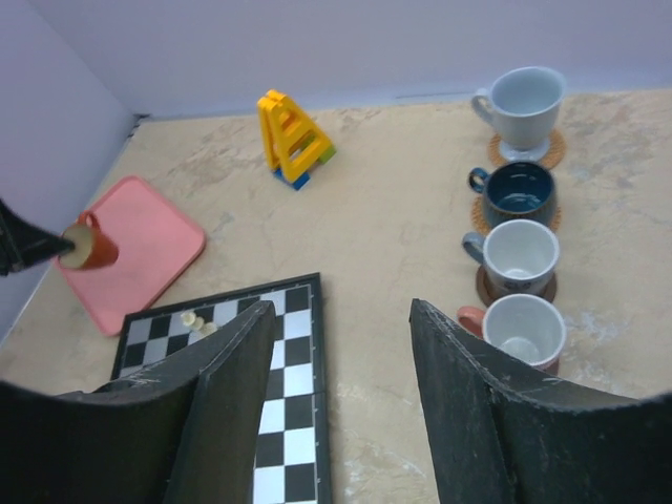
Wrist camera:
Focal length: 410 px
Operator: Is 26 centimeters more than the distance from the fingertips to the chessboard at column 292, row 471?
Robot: Nope
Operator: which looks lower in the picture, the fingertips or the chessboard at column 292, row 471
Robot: The chessboard at column 292, row 471
